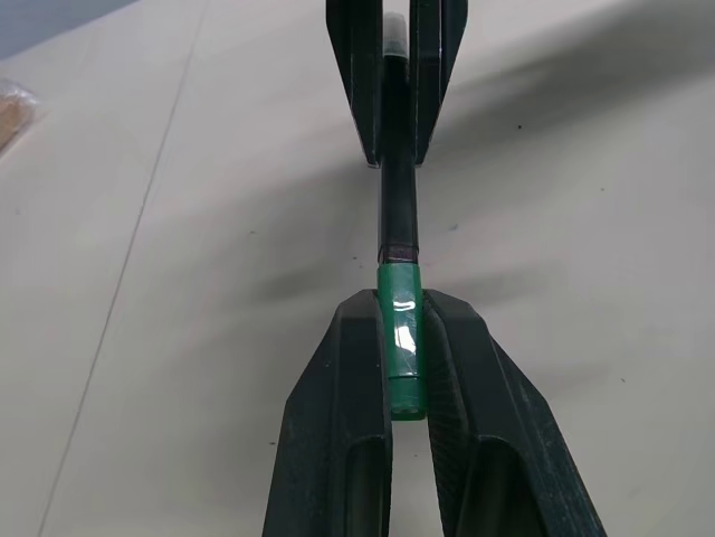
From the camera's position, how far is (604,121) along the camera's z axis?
0.669 feet

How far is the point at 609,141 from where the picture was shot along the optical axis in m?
0.197

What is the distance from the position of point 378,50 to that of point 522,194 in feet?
0.365

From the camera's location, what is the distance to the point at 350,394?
0.210 ft

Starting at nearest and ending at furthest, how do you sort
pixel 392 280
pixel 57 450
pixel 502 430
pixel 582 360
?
pixel 502 430 → pixel 392 280 → pixel 582 360 → pixel 57 450

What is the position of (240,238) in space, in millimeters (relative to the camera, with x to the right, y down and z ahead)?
(-65, -17, 245)

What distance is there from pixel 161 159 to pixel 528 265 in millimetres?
276

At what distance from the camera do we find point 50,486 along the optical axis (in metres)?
0.204

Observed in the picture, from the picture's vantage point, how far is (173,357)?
0.712ft

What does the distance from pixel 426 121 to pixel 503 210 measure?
0.095 metres

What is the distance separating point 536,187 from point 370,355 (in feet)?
0.507

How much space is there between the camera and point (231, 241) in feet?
0.810

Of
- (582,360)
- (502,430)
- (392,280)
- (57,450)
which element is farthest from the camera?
(57,450)

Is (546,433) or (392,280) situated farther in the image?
(392,280)

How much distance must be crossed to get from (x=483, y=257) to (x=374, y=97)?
94mm

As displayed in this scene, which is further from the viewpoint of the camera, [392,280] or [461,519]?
[392,280]

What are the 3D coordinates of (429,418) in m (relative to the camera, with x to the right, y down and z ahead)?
(0.014, 0.028, 0.084)

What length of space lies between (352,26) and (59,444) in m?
0.233

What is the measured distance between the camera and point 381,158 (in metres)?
0.115

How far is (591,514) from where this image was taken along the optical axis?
0.054 meters

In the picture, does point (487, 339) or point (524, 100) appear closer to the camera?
point (487, 339)

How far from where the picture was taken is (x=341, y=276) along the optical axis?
20.3 cm

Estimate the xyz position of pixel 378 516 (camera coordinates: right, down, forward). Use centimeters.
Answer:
(0.3, 3.6, 6.3)
